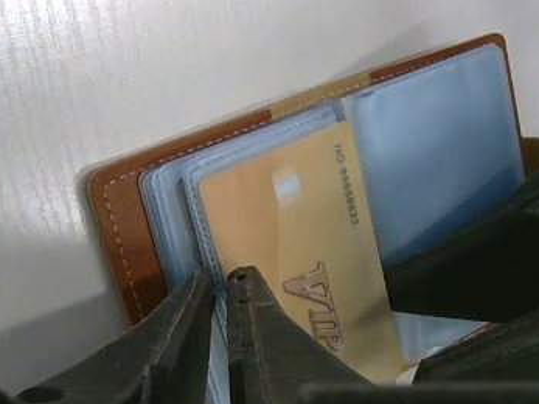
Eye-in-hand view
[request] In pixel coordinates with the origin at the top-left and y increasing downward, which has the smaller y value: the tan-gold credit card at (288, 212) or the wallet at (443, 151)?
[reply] the wallet
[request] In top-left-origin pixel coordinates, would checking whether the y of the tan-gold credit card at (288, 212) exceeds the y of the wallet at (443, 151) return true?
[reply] yes
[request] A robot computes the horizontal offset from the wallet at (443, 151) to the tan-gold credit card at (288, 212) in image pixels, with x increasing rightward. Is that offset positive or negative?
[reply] negative
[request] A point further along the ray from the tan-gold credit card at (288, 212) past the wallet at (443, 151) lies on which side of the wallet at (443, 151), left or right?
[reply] right
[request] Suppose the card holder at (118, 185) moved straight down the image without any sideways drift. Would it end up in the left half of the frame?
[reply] yes
